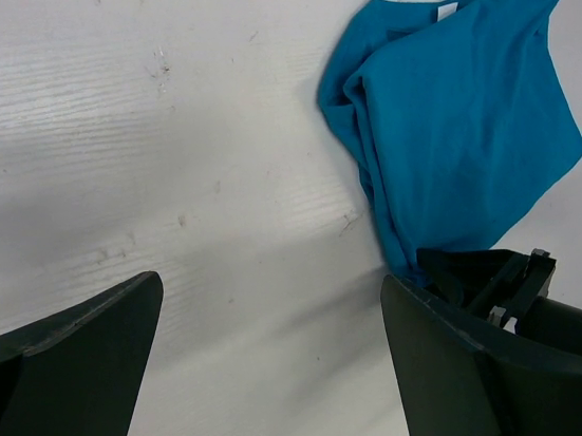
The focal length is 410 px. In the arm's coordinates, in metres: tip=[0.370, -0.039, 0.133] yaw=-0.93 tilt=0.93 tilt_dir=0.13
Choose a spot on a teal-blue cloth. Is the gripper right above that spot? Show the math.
Teal-blue cloth: at (449, 111)
Where the gripper would land: (172, 245)
Offset right in the image ≈ 0.211 m
Offset up in the image ≈ 0.095 m
Image right, in the arm's axes = (cos(yaw), sin(yaw)) = (cos(-0.93), sin(-0.93)) = (0.598, -0.802)
Image up, in the arm's axes = (-sin(yaw), cos(yaw)) = (0.802, 0.598)
Move = offset right × image right + offset up × image up = 0.211 × (0.598, -0.802) + 0.095 × (0.802, 0.598) = (0.202, -0.112) m
Goal = tip + move = (0.370, -0.039) + (0.202, -0.112) = (0.572, -0.151) m
Distance to move = √(0.202² + (-0.112)²) = 0.231 m
Lined up (within 0.02 m)? 0.231 ≥ 0.02, so no
